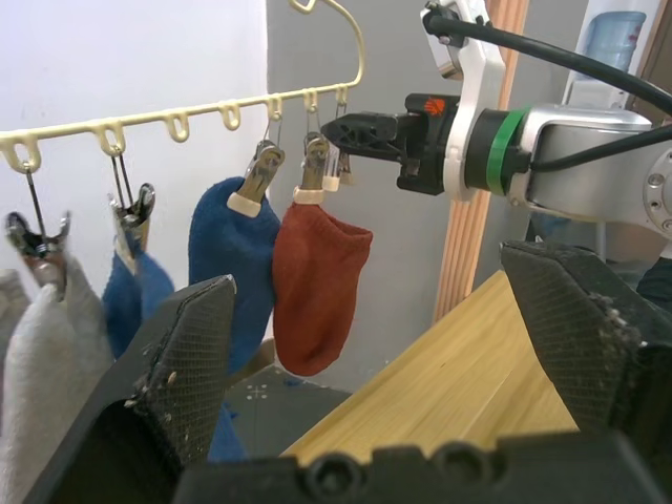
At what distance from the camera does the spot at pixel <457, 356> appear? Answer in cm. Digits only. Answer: 47
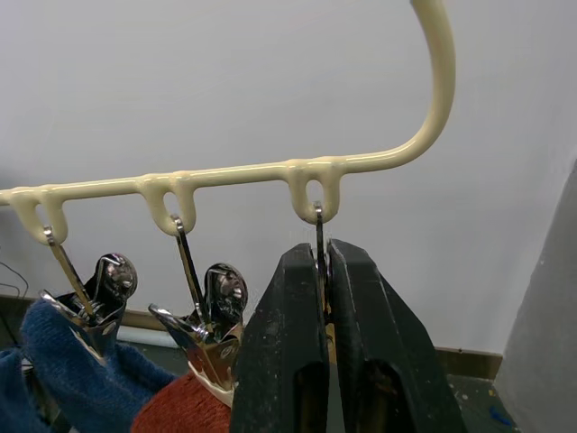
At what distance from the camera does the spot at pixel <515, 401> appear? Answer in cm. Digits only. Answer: 84
